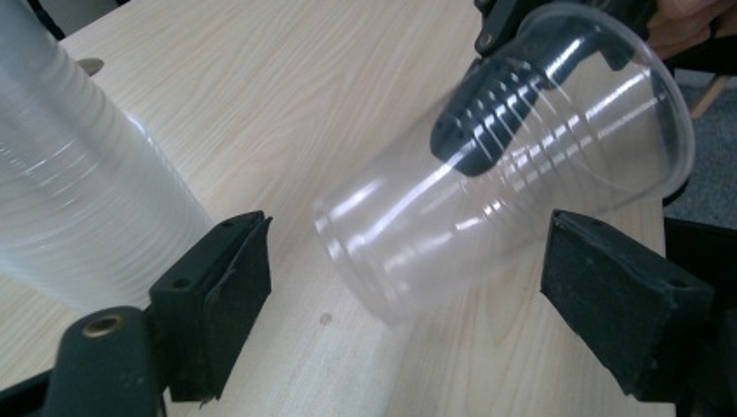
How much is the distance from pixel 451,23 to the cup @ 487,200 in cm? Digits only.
30.7

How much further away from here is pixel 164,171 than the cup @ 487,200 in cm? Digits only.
3.5

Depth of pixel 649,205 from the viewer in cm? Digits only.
21.3

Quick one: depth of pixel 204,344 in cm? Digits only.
6.7

